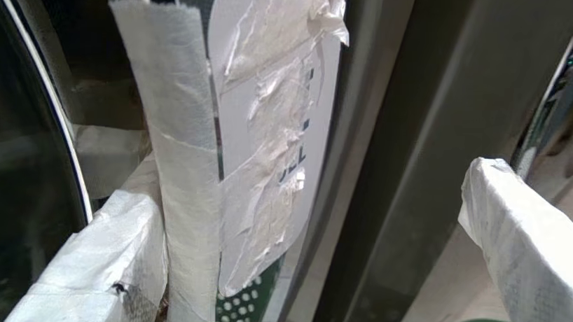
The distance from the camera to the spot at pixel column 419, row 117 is 22.2 centimeters.
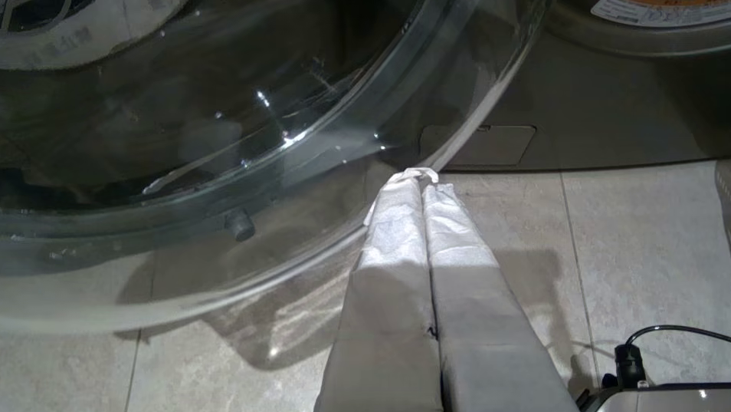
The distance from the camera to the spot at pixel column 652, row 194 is 81.3 centimeters.
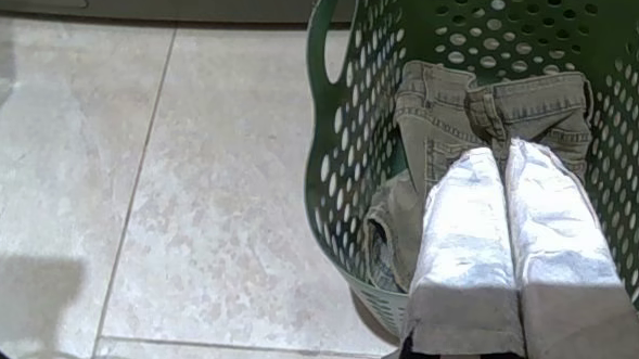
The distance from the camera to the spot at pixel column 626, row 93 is 63.9 centimeters.
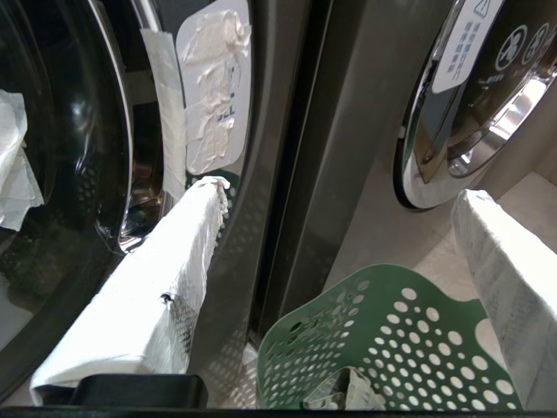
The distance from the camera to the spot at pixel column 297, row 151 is 33.5 centimeters.
